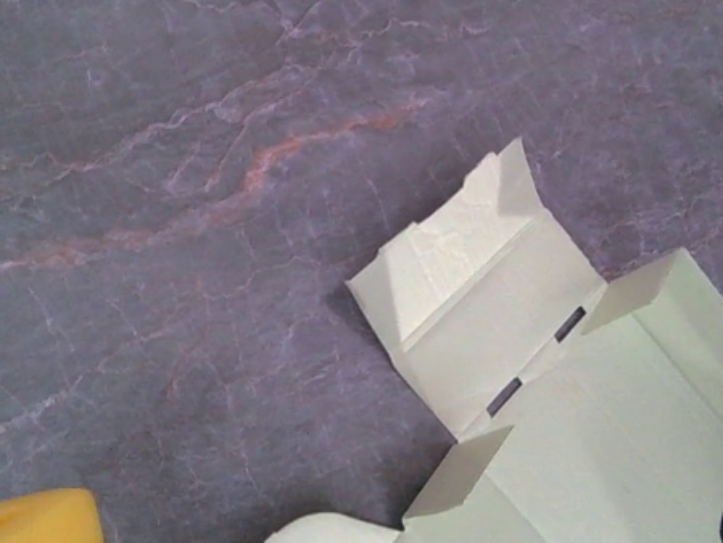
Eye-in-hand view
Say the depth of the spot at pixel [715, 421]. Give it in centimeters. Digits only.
28.6
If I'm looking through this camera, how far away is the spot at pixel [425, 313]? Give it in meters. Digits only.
0.254
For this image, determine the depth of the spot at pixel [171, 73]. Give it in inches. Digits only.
9.8
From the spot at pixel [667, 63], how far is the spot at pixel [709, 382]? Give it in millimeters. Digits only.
165
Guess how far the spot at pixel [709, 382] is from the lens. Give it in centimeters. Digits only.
28.3
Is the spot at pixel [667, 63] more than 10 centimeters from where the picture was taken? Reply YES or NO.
YES.
